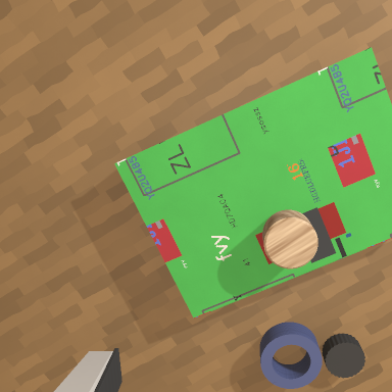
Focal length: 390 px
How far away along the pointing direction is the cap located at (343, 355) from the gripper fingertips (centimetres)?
20.4 cm
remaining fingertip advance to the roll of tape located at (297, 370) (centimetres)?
20.8 cm
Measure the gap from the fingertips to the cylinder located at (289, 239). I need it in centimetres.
17.7 cm
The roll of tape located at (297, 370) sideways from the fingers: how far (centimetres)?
4.1 cm right
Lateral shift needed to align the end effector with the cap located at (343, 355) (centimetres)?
7.8 cm right
